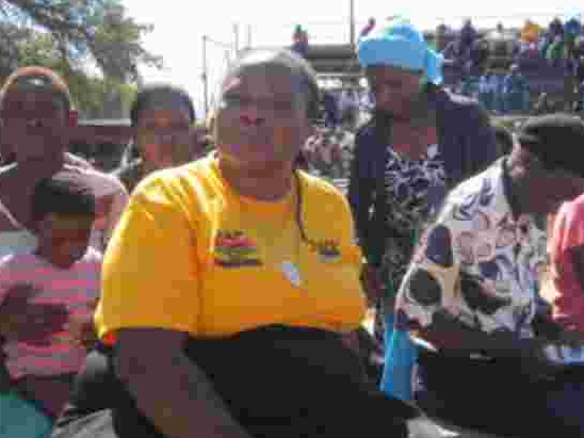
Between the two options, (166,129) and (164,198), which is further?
(166,129)

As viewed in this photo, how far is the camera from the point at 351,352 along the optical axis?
225 centimetres

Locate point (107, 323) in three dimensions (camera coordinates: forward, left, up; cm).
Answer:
(200, 40, -23)

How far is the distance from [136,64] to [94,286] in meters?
18.2

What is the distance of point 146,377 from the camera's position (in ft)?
6.36

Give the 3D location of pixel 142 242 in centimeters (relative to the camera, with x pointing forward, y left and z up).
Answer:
(204, 33, -5)

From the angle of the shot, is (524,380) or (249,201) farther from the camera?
(524,380)

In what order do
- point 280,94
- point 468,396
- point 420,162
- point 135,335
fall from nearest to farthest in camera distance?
point 135,335 < point 280,94 < point 468,396 < point 420,162

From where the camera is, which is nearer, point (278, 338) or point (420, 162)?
point (278, 338)

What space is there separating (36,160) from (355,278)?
1749 mm

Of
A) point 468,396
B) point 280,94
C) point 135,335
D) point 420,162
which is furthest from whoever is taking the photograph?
point 420,162

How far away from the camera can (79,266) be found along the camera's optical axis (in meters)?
3.26

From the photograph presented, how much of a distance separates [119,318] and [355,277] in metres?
0.67

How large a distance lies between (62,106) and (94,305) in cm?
90

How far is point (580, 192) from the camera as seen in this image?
2.82m

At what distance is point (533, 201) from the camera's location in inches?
111

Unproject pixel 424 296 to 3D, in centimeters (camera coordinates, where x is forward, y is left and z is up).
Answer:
(286, -42, -25)

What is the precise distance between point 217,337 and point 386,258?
81.8 inches

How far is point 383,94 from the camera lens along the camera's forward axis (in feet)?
12.9

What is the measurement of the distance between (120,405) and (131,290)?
26 centimetres

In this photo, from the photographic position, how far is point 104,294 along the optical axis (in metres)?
2.04

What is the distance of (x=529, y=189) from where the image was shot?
2.83 meters

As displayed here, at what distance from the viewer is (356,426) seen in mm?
1963
